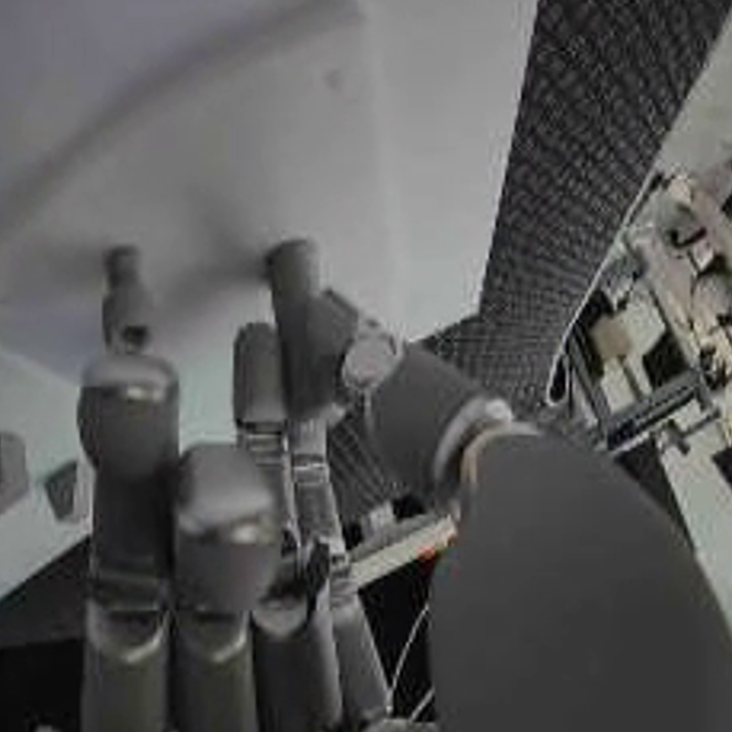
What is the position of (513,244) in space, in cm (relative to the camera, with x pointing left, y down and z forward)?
(-7.1, -5.0, 20.4)

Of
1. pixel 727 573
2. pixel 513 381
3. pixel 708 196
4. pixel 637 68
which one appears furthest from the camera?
pixel 727 573

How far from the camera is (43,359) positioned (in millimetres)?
113

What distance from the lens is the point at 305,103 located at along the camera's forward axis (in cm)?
9.8

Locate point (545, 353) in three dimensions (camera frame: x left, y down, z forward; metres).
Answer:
(-0.158, -0.013, 0.364)

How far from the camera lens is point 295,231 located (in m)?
0.130

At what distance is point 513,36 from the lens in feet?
0.351

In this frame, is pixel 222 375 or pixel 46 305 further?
pixel 222 375

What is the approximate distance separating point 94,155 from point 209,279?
0.162ft

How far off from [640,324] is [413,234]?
292.7cm

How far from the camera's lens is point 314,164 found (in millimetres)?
114

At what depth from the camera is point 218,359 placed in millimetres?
161

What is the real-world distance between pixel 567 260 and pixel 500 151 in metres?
0.122

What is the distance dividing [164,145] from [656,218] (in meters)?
2.750

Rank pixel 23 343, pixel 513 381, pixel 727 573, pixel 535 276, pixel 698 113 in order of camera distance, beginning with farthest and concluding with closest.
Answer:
1. pixel 727 573
2. pixel 698 113
3. pixel 513 381
4. pixel 535 276
5. pixel 23 343

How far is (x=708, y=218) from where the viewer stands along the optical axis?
174.3cm

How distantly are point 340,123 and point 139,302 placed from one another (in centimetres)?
6.0

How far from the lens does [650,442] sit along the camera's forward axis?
3.474 feet

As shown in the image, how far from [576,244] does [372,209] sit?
0.148 metres

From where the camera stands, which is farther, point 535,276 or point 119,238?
point 535,276

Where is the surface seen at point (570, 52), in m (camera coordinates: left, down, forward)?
(-0.063, -0.085, 0.121)

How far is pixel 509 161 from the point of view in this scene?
156 mm
